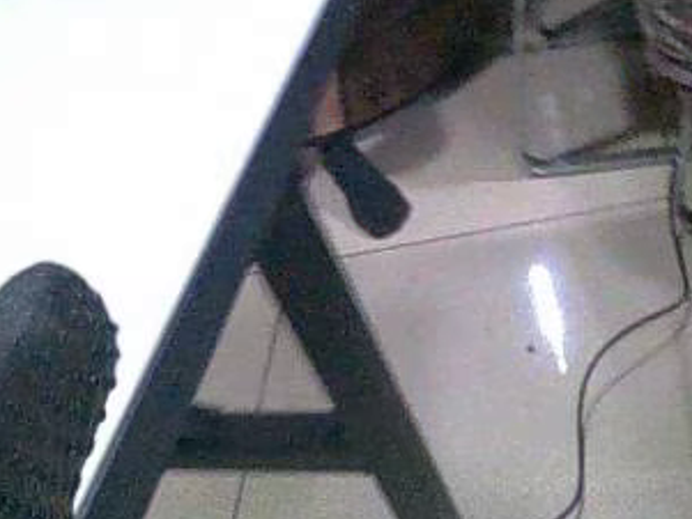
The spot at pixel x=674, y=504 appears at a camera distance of ninety centimetres.
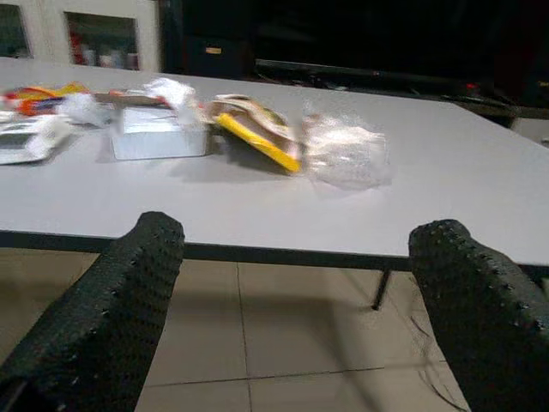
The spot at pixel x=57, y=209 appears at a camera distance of thirty centimetres.
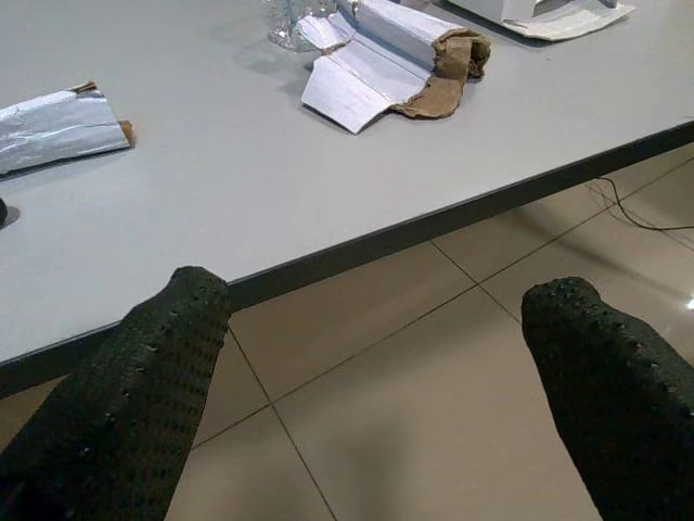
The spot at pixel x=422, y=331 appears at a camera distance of ninety-six centimetres.
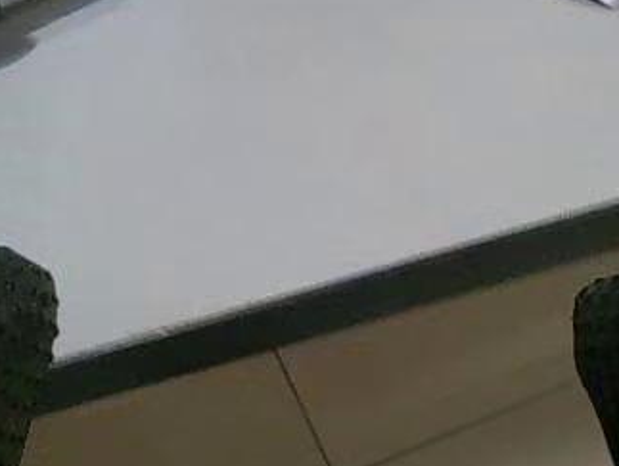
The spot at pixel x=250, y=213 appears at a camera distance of eighteen centimetres.
